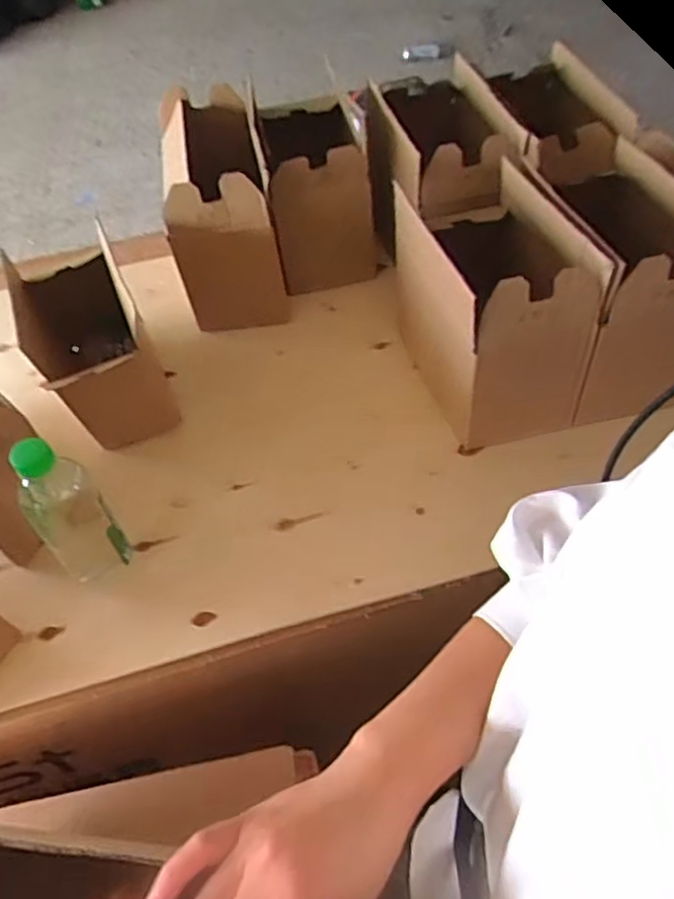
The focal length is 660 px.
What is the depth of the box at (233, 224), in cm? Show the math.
Edge pixels: (178, 88), (231, 331)
Physical size: about 34.7 cm
Size in the image = sqrt((231 - 178)^2 + (331 - 88)^2) = 249 px
Depth = focal length * physical size / size in the image = 660 * 34.7 / 249 = 92.0 cm
